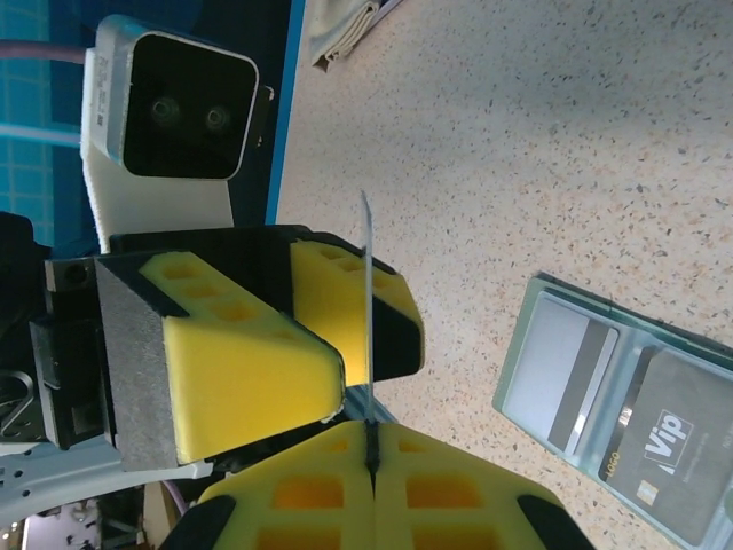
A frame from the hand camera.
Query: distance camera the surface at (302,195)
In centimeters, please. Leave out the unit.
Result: 61.9
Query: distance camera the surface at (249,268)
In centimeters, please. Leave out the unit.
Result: 17.2
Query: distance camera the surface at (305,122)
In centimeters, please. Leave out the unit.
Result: 61.1
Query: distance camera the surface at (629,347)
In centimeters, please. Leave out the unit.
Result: 24.6
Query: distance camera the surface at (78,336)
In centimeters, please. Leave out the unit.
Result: 13.2
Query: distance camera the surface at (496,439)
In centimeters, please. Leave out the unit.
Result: 33.6
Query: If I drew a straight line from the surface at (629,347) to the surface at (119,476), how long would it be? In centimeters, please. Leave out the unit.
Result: 43.0
